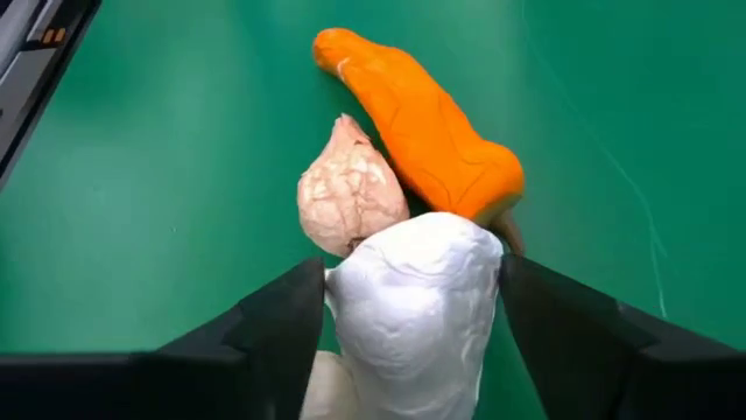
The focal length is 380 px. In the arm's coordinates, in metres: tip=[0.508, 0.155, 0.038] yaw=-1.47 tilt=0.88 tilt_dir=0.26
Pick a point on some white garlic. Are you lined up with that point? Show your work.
White garlic: pixel (414, 298)
Where the gripper would land if lowered vertically: (407, 275)
Error right in the picture ~ 0.003 m
Error up in the picture ~ -0.011 m
Picture right, in the arm's axes = (cos(yaw), sin(yaw)) = (cos(-1.47), sin(-1.47)) = (0.101, -0.995)
Picture up, in the arm's axes = (-sin(yaw), cos(yaw)) = (0.995, 0.101)
Move = error right * picture right + error up * picture up = 0.003 * (0.101, -0.995) + (-0.011) * (0.995, 0.101) = (-0.011, -0.004) m
New position = tip + move = (0.508, 0.155) + (-0.011, -0.004) = (0.497, 0.151) m
Distance to move = sqrt((-0.011)**2 + (-0.004)**2) = 0.012 m
Lined up (within 0.02 m)? 0.012 < 0.02, so yes
